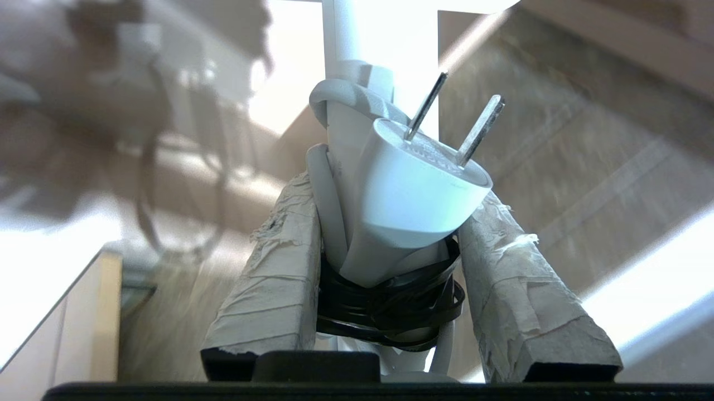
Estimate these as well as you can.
- Now determine: point (687, 67) or point (548, 191), which is farther from the camera?
- point (548, 191)
